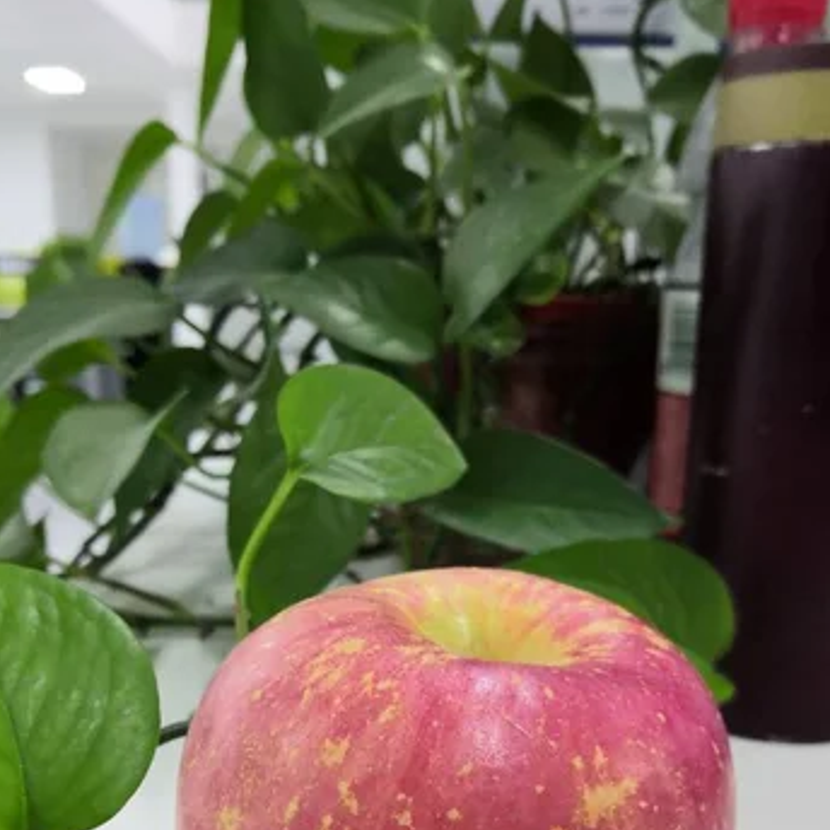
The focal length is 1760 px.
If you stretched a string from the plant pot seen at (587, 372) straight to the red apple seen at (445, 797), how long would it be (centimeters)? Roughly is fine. 37 cm
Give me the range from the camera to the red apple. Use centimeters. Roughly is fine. 28 cm
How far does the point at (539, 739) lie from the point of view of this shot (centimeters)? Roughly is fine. 28 cm
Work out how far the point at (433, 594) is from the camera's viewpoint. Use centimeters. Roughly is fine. 34 cm
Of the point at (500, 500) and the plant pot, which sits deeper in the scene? the plant pot
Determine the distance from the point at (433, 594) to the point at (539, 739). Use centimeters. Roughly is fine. 6 cm
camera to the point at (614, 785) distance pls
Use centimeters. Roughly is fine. 28 cm
